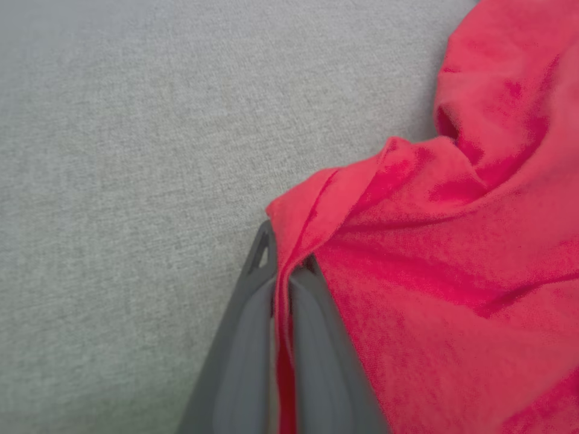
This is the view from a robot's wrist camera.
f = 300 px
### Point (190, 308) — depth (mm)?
115 millimeters

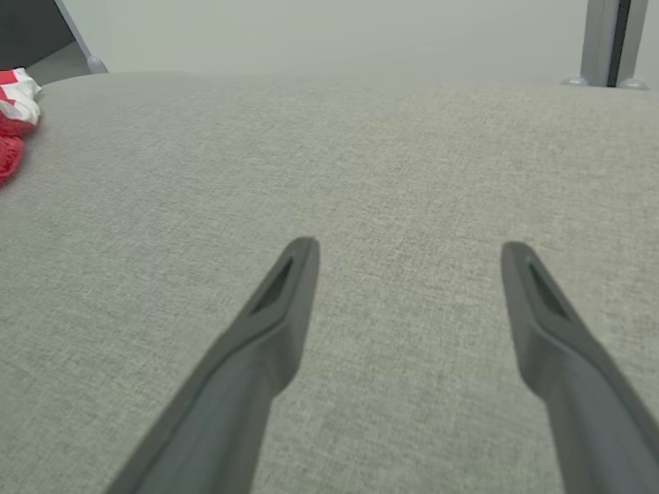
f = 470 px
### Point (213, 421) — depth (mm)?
70 millimeters

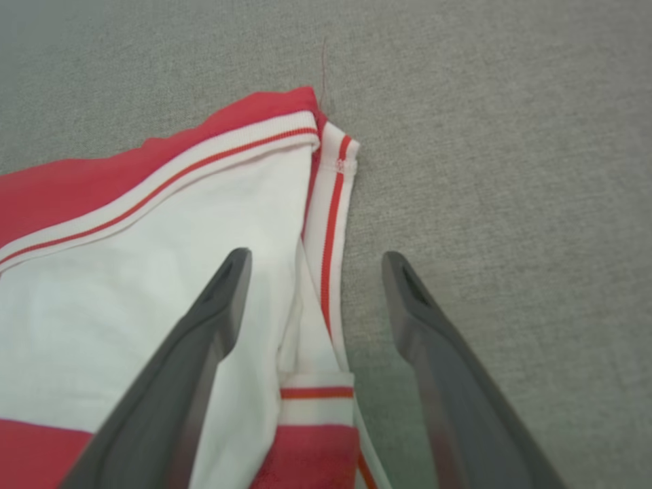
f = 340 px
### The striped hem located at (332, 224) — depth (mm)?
135 millimeters

